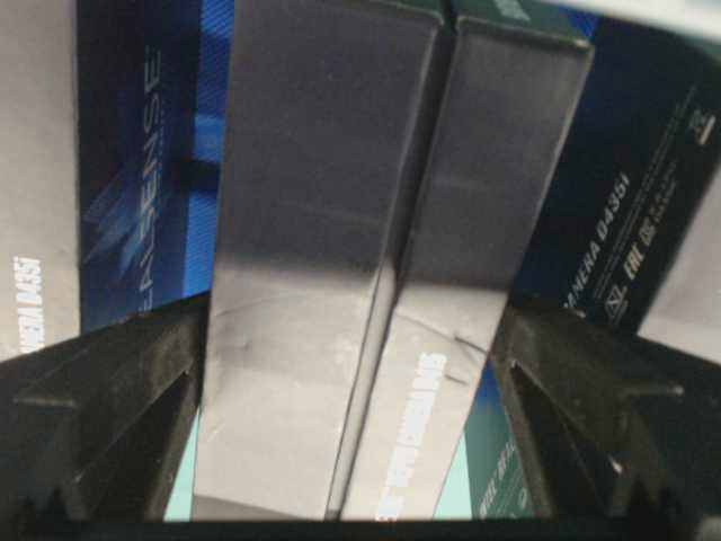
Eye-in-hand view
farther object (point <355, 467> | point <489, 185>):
point <355, 467>
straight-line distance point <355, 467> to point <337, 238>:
5 centimetres
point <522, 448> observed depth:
14 centimetres
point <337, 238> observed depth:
13 centimetres
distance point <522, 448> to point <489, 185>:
5 centimetres
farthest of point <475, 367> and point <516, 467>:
point <516, 467>
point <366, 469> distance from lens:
15 centimetres
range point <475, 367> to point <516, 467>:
5 centimetres
